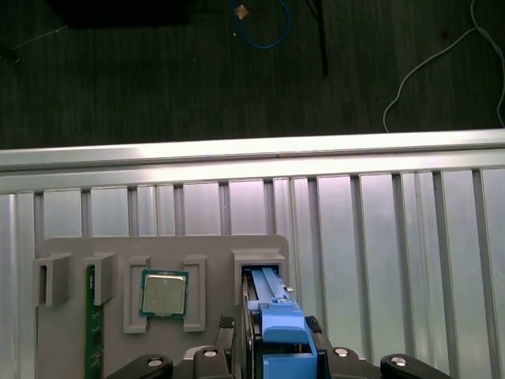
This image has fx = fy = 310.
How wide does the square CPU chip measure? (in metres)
0.036 m.
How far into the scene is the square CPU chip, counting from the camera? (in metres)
0.247 m.
